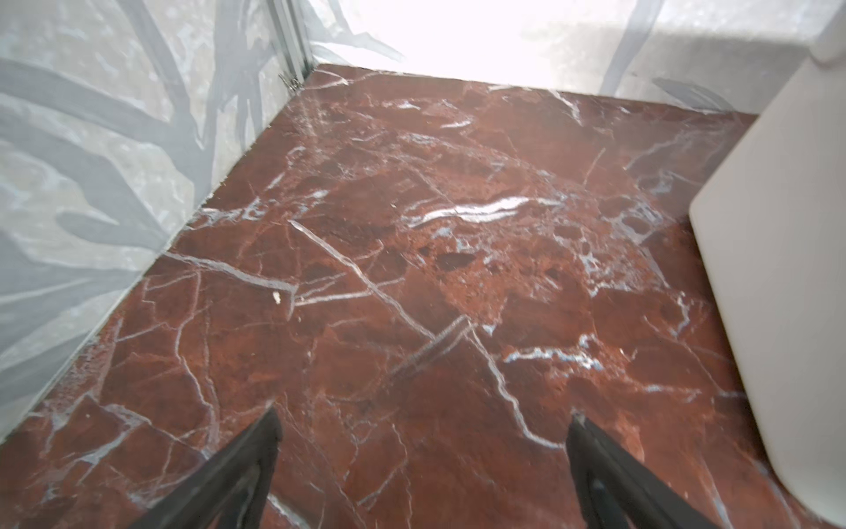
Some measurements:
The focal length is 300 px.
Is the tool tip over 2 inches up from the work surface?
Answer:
Yes.
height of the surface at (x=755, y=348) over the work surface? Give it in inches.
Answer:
Its height is 0.7 inches.
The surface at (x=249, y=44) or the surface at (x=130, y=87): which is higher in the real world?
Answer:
The surface at (x=130, y=87) is higher.
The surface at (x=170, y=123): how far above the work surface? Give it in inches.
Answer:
It's 0.8 inches up.
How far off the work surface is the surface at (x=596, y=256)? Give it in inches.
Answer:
Its height is 0.0 inches.
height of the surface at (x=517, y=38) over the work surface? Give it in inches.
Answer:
It's 1.1 inches up.
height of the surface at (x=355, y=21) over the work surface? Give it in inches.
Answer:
Its height is 1.2 inches.
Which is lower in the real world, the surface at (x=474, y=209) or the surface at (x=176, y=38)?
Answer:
It's the surface at (x=474, y=209).
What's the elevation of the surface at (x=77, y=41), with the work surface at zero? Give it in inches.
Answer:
Its height is 3.4 inches.
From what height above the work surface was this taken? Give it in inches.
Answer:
It's 6.8 inches up.
